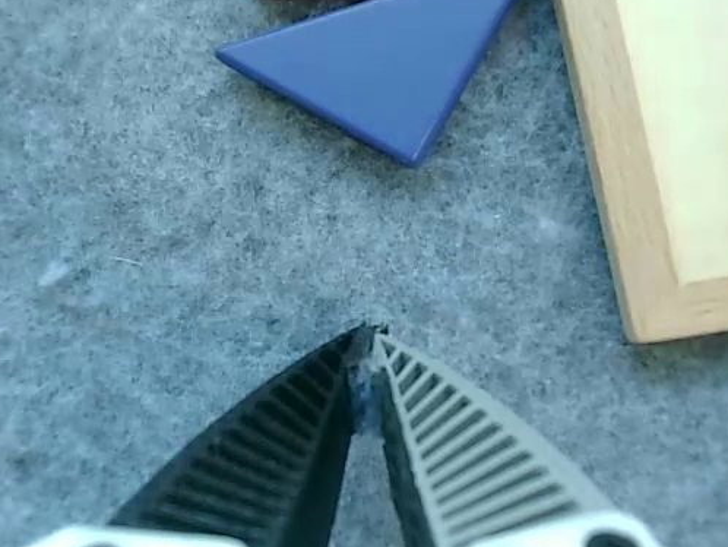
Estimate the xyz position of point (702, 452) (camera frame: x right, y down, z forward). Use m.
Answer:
(0.064, 0.034, 0.123)

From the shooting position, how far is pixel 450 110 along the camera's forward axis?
125 millimetres

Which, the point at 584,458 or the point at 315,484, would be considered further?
the point at 584,458

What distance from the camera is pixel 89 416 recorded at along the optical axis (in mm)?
143

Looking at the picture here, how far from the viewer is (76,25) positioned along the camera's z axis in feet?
0.478

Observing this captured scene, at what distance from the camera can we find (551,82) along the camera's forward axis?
130mm

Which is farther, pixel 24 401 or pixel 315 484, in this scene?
pixel 24 401

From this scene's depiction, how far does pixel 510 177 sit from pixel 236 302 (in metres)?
0.062

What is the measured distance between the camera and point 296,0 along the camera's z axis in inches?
5.44

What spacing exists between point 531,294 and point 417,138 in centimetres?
3.8

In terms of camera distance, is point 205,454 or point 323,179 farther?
point 323,179

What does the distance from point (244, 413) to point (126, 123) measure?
7.4 centimetres

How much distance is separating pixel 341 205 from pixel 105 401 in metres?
0.064

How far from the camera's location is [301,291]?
0.137m

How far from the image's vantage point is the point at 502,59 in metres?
0.131

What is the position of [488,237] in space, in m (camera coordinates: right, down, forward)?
(0.025, -0.007, 0.131)

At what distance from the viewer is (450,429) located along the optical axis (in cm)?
9.8
